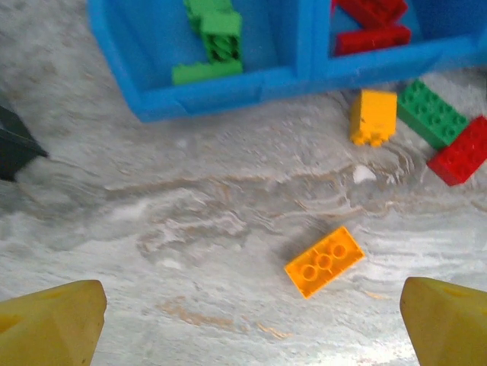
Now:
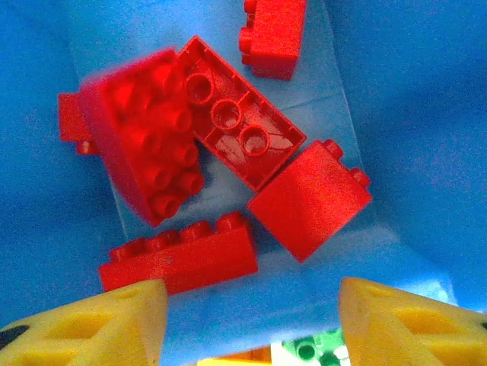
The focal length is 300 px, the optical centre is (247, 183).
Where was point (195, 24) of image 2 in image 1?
out of view
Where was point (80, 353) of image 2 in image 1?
on the gripper
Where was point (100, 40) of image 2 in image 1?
out of view
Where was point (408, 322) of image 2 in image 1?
on the gripper
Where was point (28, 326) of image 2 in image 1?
on the gripper
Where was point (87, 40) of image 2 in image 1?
out of view
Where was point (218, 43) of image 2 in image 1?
out of view
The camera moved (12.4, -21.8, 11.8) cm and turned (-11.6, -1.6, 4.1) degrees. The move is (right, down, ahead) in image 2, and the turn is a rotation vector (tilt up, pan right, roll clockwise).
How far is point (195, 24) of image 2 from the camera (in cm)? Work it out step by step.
Match in image 1: out of view, so can't triangulate
Depth by eye ≈ 14.6 cm
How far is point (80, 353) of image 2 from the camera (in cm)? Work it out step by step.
Match in image 1: it moves with the camera, so can't triangulate
Depth by eye ≈ 5.5 cm
